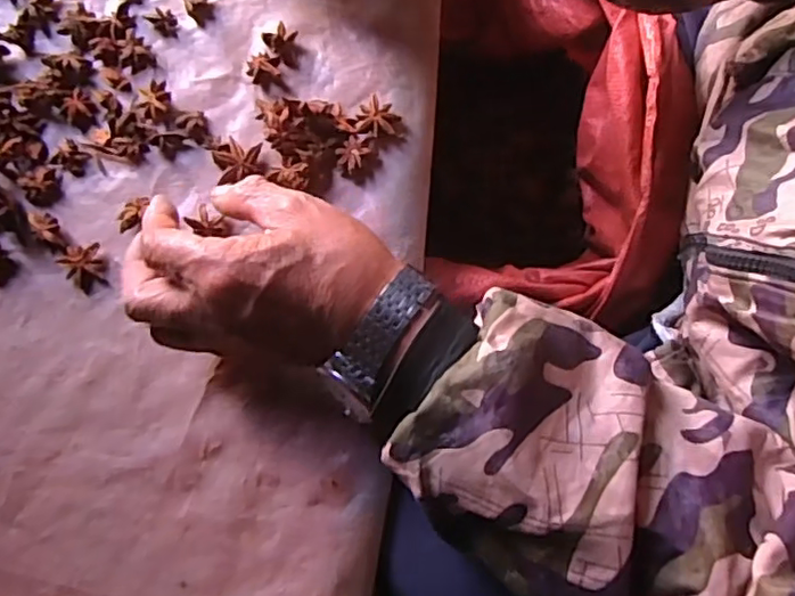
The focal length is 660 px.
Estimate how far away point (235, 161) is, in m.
0.39
